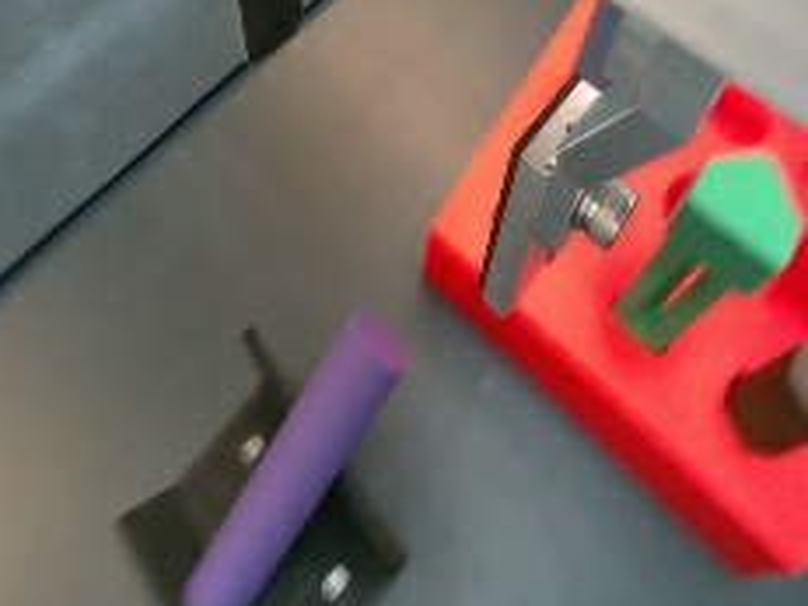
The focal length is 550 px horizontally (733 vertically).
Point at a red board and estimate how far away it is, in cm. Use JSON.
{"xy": [631, 397], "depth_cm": 29.8}
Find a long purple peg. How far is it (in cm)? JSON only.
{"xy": [299, 467], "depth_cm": 25.5}
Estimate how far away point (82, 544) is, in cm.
32.6
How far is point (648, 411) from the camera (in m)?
0.30
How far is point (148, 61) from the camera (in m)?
0.41
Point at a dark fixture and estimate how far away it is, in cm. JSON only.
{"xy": [166, 544], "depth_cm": 30.2}
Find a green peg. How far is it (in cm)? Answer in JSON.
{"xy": [725, 236], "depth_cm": 22.4}
